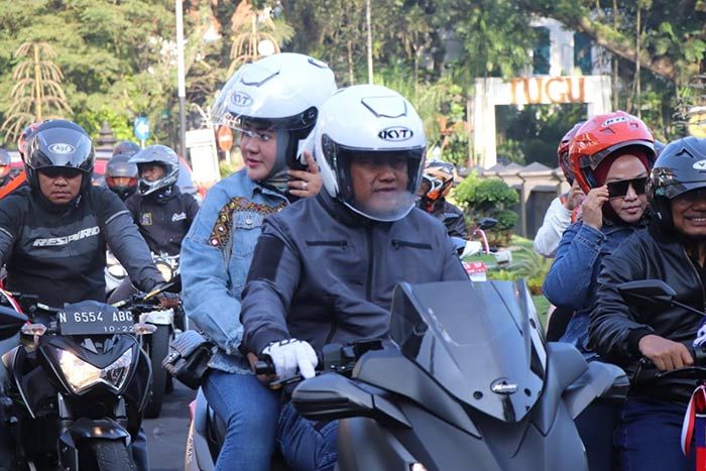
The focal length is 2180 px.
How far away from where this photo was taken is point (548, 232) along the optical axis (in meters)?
11.2

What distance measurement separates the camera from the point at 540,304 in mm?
27231

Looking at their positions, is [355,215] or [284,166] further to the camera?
[284,166]

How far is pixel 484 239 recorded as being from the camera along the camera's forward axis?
22.5 meters

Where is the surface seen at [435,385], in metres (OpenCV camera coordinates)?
(0.19, 0.35, 5.08)

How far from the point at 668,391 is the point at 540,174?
48.7 m

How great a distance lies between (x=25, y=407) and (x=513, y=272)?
64.9ft

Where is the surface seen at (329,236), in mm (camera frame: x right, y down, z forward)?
(-72, 3, 6616)

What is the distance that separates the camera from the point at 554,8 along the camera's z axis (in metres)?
77.6

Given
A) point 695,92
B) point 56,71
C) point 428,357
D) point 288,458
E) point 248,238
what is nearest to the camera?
point 428,357

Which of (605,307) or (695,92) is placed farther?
(695,92)

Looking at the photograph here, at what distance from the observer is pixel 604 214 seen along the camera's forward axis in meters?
8.58

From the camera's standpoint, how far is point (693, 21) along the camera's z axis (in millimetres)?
78597

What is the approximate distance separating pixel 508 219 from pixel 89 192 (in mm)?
28696

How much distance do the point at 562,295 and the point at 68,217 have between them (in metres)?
3.71

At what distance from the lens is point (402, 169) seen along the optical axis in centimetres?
651

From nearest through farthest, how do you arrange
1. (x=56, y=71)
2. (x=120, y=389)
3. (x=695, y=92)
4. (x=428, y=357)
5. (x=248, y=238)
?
(x=428, y=357)
(x=248, y=238)
(x=120, y=389)
(x=695, y=92)
(x=56, y=71)

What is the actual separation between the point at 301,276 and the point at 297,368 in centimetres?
94

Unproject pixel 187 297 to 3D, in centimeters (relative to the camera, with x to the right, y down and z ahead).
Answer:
(-57, 21, 751)

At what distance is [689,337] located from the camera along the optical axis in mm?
7248

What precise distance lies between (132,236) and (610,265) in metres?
4.29

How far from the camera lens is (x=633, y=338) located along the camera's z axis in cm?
707
